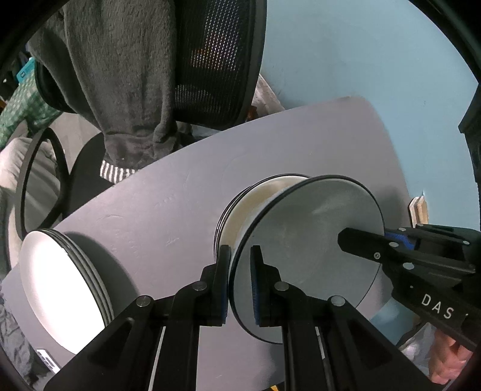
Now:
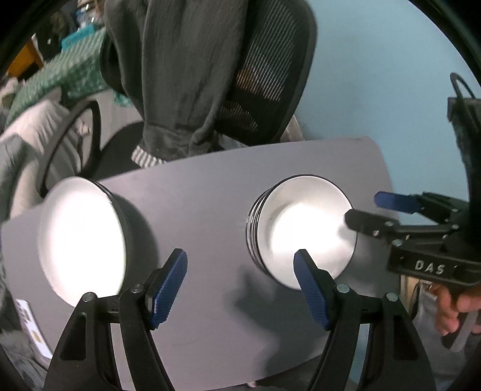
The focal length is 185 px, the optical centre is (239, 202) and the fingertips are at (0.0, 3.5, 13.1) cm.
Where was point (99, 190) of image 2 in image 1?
[54, 242]
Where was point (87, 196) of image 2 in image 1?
[47, 250]
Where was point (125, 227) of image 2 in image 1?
[89, 274]
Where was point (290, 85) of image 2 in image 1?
[244, 48]
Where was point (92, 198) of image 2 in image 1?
[52, 251]
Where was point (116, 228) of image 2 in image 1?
[80, 279]
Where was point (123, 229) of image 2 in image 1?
[87, 279]
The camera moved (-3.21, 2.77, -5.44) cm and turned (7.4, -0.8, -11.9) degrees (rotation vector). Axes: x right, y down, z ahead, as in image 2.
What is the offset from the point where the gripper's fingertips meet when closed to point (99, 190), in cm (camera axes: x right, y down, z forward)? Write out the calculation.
Match in image 1: (54, 242)
Lens distortion: too large to triangulate
Depth ≈ 16.3 cm
Right of the camera ≈ -15.6 cm
Down from the camera ≈ -1.4 cm
From the fingertips = (right, down, depth) - fingertips = (-15.6, -1.4, 16.3) - (0.0, 3.5, 13.1) = (-15.6, -4.9, 3.2) cm
Is that point where the fingertips would close? no
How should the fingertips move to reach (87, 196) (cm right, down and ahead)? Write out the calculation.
Match in image 1: (47, 250)
Lens distortion: too large to triangulate
Depth ≈ 17.5 cm
Right of the camera ≈ -19.3 cm
Down from the camera ≈ -0.8 cm
From the fingertips = (right, down, depth) - fingertips = (-19.3, -0.8, 17.5) - (0.0, 3.5, 13.1) = (-19.3, -4.3, 4.4) cm
Is that point where the fingertips would close? no
